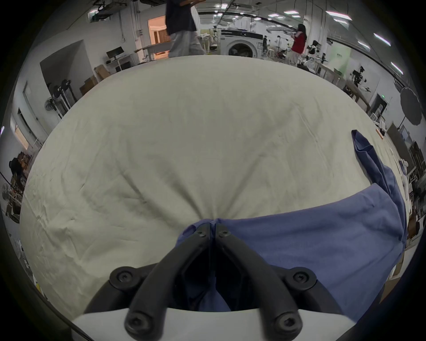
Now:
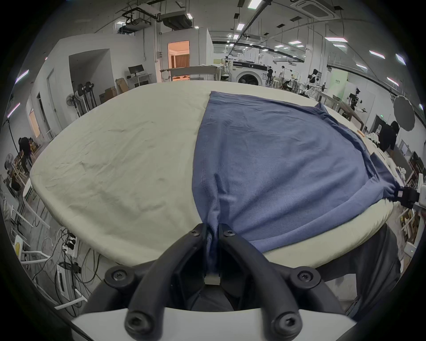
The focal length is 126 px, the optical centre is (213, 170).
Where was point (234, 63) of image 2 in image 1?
[223, 32]
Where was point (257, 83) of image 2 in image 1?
[251, 54]
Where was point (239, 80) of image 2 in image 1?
[230, 50]
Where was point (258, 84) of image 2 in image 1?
[252, 54]
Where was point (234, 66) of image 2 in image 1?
[223, 35]
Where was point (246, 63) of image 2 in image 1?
[237, 31]
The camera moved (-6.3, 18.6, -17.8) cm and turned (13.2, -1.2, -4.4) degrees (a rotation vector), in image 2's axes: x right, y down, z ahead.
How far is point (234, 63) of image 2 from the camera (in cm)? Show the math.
Match in image 1: (223, 32)
Lens distortion: too large to triangulate
Estimated depth ≈ 150.3 cm
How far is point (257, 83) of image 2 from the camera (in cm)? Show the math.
Match in image 1: (251, 54)
Lens distortion: too large to triangulate
Estimated depth ≈ 173.7 cm
